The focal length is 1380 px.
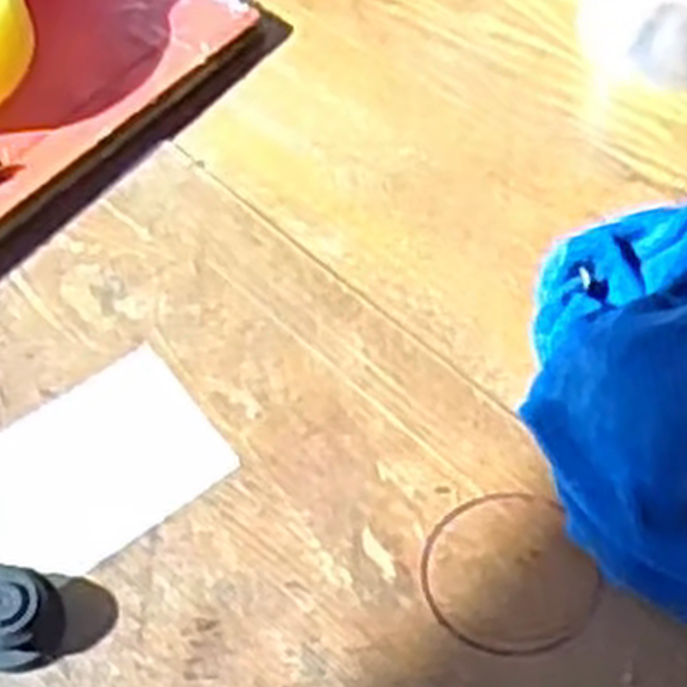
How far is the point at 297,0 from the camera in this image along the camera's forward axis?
30.05 inches

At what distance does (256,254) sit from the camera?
670 mm

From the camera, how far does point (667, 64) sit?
707 mm

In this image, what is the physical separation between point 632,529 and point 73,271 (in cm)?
30.0

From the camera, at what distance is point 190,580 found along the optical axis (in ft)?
1.874

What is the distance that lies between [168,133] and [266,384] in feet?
0.534

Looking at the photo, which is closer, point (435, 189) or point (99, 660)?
point (99, 660)

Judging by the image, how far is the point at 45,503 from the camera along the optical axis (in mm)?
597

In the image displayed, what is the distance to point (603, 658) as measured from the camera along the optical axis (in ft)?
1.778

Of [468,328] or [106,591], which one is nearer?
[106,591]

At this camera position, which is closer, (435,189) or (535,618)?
(535,618)

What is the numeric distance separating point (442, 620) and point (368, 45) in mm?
328

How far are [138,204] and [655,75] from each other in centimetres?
26.6

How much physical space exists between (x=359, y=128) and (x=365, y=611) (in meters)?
0.265

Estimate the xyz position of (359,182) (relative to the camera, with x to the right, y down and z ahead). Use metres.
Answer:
(0.008, -0.079, 0.692)

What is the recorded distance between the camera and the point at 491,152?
700mm

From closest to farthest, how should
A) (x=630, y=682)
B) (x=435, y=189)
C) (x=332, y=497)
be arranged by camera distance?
(x=630, y=682), (x=332, y=497), (x=435, y=189)

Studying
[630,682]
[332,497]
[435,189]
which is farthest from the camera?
[435,189]

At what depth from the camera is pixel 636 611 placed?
551mm

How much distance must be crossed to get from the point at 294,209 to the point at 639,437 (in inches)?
9.02

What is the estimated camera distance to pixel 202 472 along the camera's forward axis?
605 millimetres

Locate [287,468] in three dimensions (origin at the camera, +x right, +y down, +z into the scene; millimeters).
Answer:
(-25, 55, 601)

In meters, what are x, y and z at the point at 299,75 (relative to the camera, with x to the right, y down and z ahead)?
(-0.023, -0.138, 0.733)
